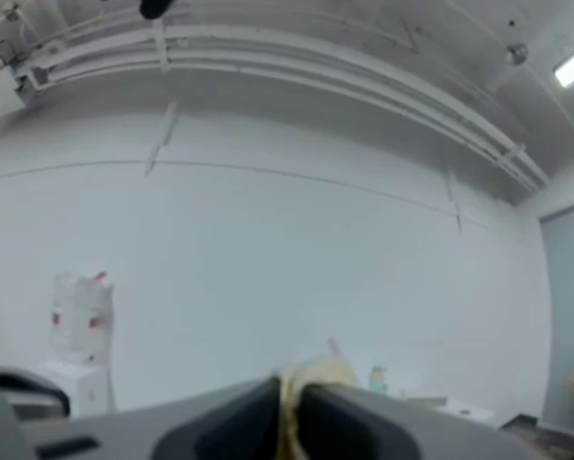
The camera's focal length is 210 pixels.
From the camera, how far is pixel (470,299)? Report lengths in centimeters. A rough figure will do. 138 cm.
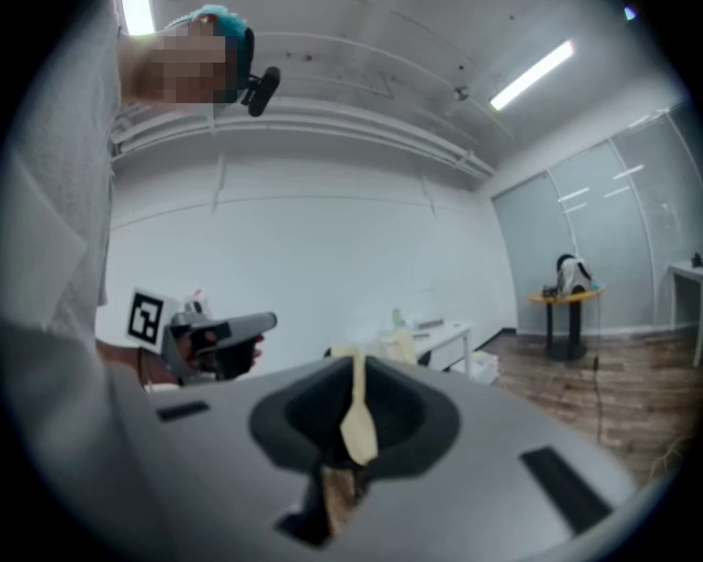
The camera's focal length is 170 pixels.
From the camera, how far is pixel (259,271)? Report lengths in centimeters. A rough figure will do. 124 cm.
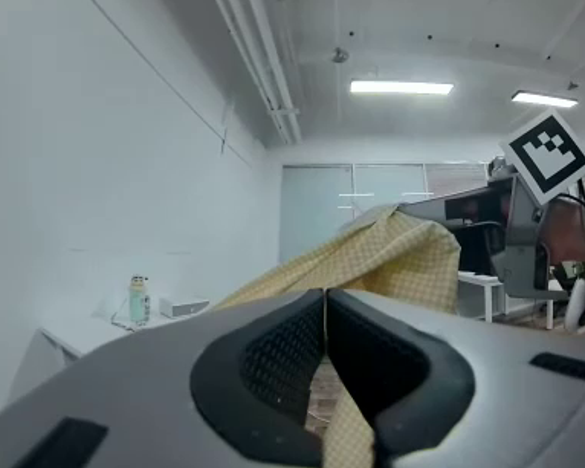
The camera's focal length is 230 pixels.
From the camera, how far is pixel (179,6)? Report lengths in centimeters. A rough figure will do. 111 cm.
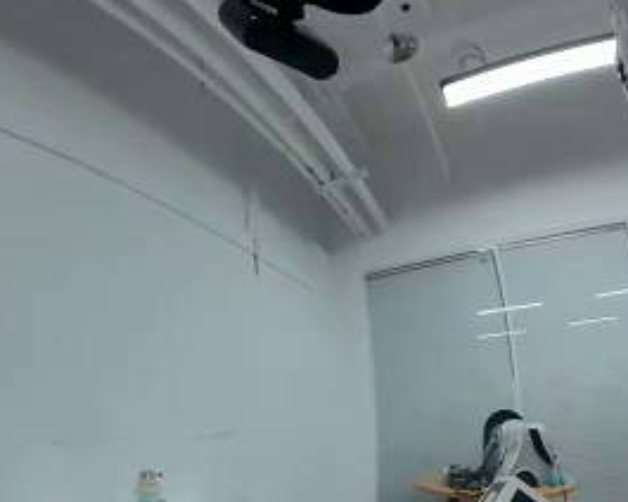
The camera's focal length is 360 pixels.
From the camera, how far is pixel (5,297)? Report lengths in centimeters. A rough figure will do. 80 cm.
